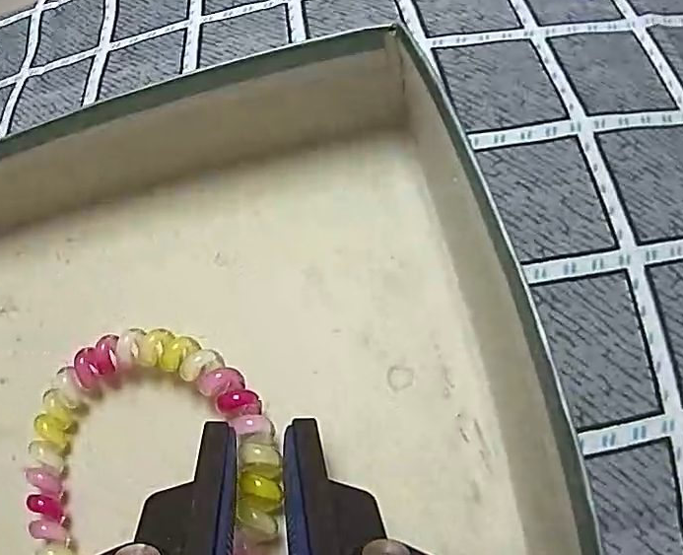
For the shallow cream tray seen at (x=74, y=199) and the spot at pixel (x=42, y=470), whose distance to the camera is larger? the shallow cream tray seen at (x=74, y=199)
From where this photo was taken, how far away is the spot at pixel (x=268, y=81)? 14.6 cm
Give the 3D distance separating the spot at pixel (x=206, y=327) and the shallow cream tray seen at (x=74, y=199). 5.9 cm
